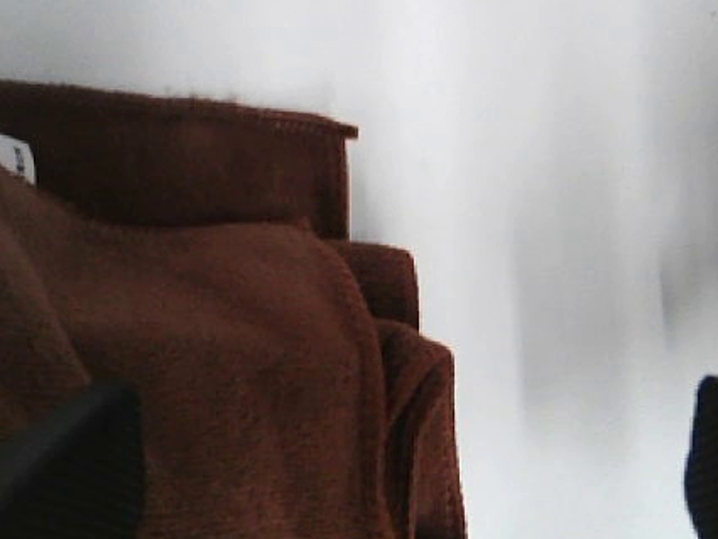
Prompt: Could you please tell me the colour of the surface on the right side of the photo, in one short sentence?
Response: The surface is a pale whitish grey.

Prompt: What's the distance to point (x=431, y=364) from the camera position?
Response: 203 millimeters

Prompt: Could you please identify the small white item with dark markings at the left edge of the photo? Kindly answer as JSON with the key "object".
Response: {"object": "fabric label"}

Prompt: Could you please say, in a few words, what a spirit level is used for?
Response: Checking that surfaces are level

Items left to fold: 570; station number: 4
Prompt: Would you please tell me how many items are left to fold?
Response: There are 570 items left to fold.

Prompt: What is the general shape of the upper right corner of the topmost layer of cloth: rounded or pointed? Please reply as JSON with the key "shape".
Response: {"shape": "pointed"}

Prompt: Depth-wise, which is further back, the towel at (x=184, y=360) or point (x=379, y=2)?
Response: Point (x=379, y=2)

